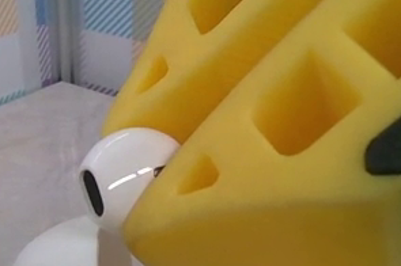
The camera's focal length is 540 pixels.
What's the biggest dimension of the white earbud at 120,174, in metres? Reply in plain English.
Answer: 0.013 meters.
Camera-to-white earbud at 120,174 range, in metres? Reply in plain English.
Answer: I'd estimate 0.068 meters.
